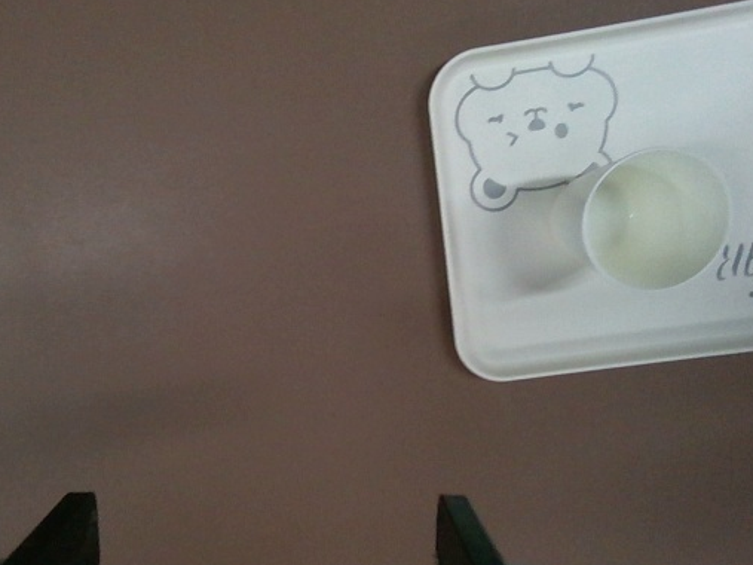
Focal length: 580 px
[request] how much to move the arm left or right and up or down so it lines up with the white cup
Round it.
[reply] Right 24 centimetres; up 10 centimetres
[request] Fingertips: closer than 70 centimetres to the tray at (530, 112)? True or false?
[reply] True
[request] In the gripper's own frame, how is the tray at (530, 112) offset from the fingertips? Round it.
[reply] Right 16 centimetres; up 17 centimetres; forward 23 centimetres
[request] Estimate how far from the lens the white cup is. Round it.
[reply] Roughly 38 centimetres
